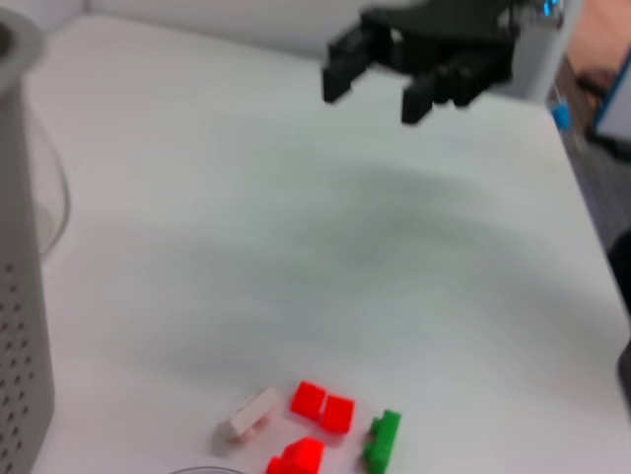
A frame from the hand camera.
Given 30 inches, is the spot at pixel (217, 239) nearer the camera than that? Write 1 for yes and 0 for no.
1

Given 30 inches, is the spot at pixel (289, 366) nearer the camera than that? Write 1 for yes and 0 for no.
1

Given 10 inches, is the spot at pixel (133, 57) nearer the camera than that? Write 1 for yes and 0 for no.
0

